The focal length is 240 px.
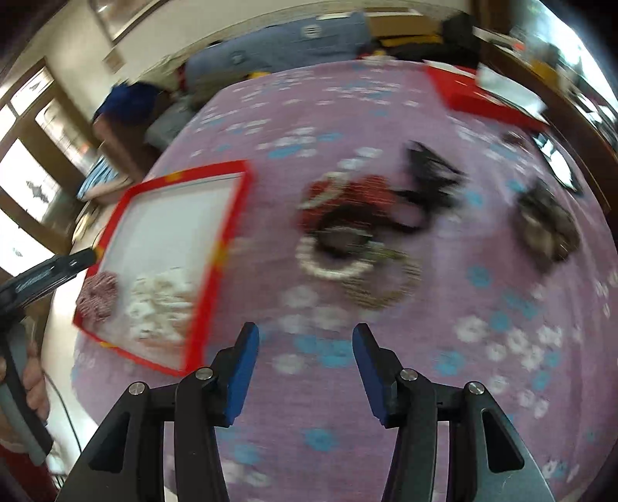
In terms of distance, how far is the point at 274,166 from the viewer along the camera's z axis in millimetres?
300

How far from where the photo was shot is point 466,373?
14.6 centimetres

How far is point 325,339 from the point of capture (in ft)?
0.62

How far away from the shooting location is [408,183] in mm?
238

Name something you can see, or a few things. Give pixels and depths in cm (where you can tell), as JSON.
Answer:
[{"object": "pearl bracelet", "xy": [331, 263]}, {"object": "red-rimmed white tray", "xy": [231, 216], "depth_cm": 25.0}, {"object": "dark scrunchie", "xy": [546, 228]}, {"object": "red-striped scrunchie", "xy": [98, 295]}, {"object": "braided ring", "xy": [382, 285]}, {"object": "white patterned scrunchie", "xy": [162, 301], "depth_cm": 19.6}]

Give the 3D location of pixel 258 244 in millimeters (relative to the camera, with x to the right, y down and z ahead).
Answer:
(-48, -23, 245)

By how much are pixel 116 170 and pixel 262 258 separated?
200.2 cm

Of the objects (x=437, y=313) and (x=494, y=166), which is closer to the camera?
(x=437, y=313)

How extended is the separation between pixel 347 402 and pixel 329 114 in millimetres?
400

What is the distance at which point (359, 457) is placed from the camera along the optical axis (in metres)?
0.14

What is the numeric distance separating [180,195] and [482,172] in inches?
16.62

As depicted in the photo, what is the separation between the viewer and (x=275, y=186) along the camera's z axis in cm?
28.0

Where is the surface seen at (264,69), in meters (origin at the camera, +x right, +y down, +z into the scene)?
(-0.274, -1.312, 1.158)

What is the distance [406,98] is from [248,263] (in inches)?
15.84

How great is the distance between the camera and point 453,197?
0.22 meters

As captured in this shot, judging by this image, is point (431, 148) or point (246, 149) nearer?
point (431, 148)

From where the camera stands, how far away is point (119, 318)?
23.6cm

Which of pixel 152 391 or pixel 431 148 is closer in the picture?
pixel 152 391
